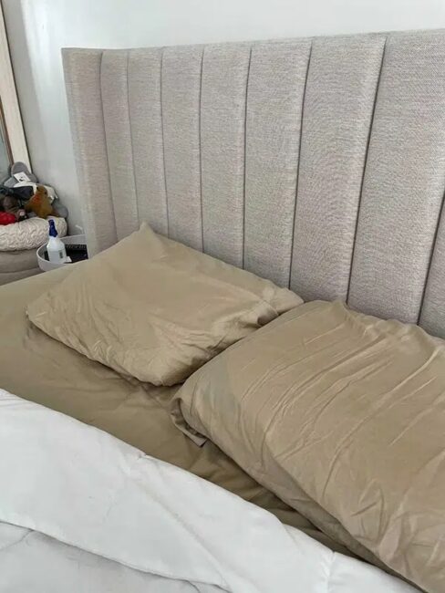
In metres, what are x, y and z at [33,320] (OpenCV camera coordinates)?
(-0.52, 0.07, 1.28)

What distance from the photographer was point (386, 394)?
77cm

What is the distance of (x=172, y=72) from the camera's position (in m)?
1.34

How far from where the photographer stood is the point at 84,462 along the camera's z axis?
2.50 feet

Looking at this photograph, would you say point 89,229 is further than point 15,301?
Yes

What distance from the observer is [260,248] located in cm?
129

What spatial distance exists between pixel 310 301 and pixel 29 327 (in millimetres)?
773

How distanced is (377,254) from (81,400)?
29.0 inches

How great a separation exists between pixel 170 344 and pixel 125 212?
0.82 m

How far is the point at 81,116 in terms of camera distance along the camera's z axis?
1612mm

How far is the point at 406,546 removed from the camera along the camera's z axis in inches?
23.1

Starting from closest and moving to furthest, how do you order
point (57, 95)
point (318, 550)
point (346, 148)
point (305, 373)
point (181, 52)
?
point (318, 550)
point (305, 373)
point (346, 148)
point (181, 52)
point (57, 95)

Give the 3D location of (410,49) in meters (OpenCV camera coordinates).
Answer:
(0.35, -0.45, 0.87)

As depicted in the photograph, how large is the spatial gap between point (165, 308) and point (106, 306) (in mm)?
172

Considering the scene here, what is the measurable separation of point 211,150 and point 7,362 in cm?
77

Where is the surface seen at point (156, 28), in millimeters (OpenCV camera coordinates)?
(-216, -876, 1540)

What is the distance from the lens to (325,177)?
1068 mm

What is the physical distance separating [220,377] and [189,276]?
369 millimetres

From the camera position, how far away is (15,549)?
0.66 metres

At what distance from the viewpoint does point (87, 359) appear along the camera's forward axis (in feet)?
3.92

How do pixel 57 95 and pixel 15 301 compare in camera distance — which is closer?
pixel 15 301

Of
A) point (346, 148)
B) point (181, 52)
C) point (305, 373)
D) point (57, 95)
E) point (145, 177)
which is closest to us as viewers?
point (305, 373)
